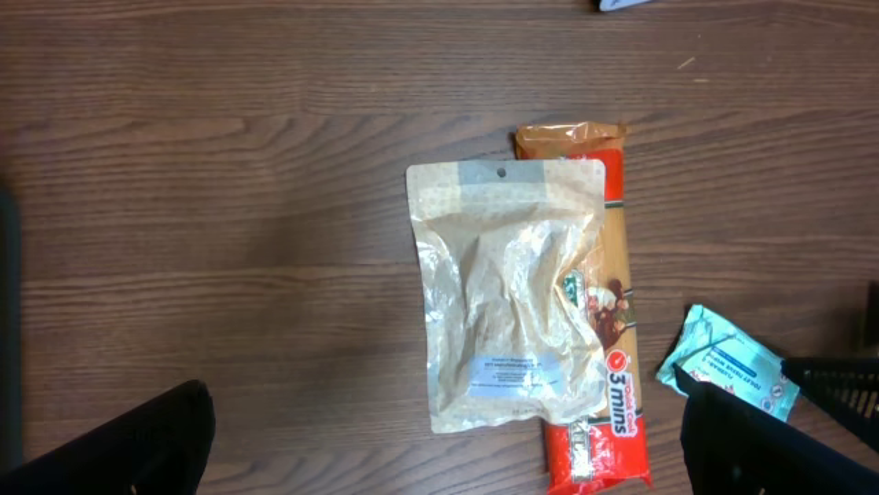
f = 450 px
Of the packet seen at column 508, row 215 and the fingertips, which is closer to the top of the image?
The packet seen at column 508, row 215.
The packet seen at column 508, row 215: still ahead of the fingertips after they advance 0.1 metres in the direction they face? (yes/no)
Yes.
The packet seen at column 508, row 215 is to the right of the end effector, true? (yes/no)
Yes.
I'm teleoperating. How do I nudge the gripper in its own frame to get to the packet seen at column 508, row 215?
0.055 metres right, 0.066 metres down, 0.275 metres forward.
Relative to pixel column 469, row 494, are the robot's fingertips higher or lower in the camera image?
Higher.
